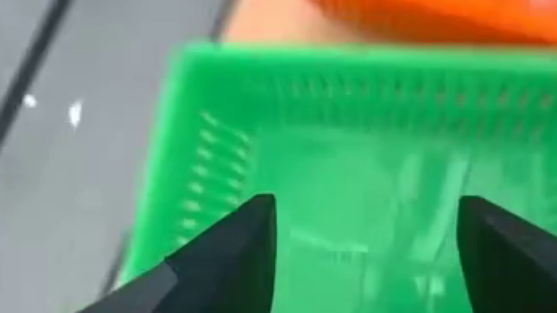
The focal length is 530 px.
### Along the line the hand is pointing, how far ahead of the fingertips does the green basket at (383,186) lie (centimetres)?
11.2 centimetres from the fingertips.

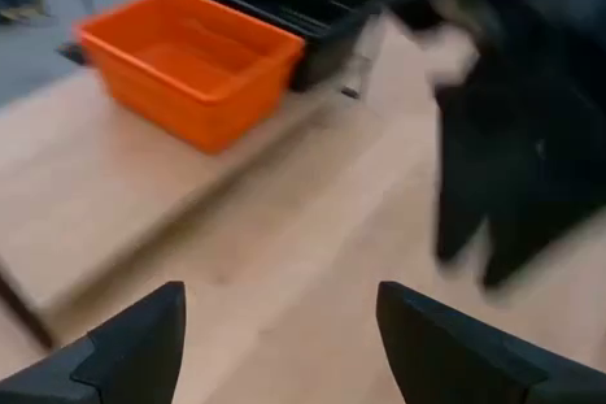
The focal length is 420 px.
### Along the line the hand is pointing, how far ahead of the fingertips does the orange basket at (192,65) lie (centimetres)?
34.1 centimetres from the fingertips.

